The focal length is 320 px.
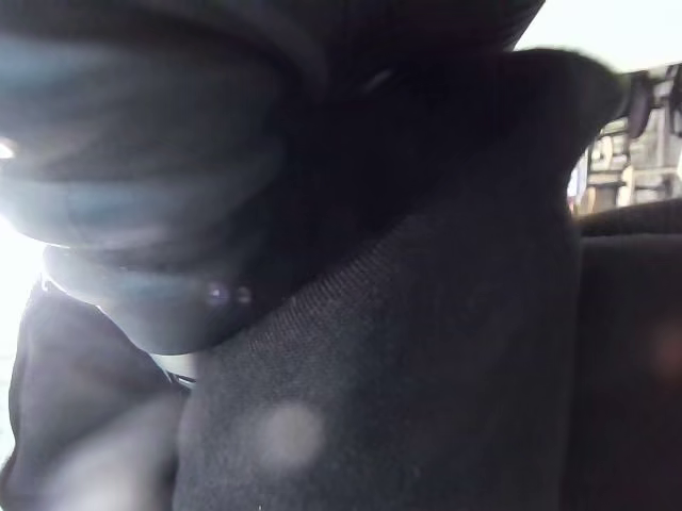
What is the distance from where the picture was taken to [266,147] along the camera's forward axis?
0.06 m

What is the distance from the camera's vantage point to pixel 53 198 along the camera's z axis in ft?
0.17

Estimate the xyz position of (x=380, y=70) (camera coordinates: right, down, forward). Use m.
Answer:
(0.010, -0.040, 0.065)

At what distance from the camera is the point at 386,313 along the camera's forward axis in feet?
0.20

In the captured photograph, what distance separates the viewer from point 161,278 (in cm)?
6.1

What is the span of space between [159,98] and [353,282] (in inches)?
1.67

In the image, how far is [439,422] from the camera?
0.06 meters

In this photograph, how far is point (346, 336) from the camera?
0.200 ft

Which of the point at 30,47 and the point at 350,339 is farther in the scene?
the point at 350,339

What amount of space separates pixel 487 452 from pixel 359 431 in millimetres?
29

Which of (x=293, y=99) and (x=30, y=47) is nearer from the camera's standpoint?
(x=30, y=47)

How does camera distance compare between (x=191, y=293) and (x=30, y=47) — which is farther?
(x=191, y=293)

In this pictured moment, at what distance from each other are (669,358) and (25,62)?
14.2cm

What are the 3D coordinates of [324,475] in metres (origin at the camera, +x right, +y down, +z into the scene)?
(-0.001, 0.036, 0.056)

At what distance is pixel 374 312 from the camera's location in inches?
2.43

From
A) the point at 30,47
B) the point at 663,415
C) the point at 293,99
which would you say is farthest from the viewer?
the point at 663,415

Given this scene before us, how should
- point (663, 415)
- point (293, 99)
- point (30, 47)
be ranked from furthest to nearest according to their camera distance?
1. point (663, 415)
2. point (293, 99)
3. point (30, 47)

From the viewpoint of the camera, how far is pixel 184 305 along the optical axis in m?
0.06

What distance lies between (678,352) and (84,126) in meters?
0.14

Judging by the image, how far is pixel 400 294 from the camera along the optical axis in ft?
0.21

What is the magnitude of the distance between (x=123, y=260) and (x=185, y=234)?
13 mm

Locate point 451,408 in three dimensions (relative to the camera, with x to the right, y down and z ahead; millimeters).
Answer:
(23, 27, 63)
